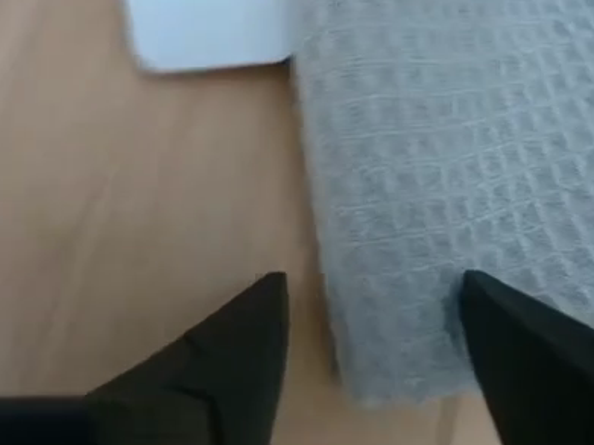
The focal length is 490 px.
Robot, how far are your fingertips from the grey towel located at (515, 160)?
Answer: 0.050 meters
